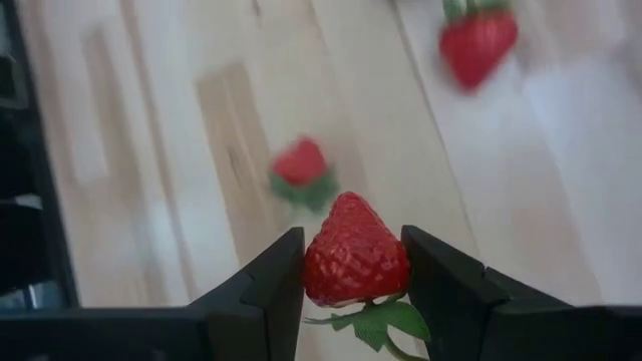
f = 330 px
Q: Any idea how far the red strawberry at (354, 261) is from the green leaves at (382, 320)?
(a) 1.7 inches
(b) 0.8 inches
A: b
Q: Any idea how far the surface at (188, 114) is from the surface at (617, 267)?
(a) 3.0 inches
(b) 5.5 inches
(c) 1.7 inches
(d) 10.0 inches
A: d
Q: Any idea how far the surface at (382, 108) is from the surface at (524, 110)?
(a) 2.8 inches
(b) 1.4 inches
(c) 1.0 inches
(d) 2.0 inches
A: a
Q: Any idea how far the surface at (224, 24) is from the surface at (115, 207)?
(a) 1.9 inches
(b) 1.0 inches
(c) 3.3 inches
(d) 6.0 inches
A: d
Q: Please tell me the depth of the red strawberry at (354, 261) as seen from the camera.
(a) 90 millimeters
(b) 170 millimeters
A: a
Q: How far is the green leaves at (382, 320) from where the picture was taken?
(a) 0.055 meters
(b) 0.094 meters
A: b
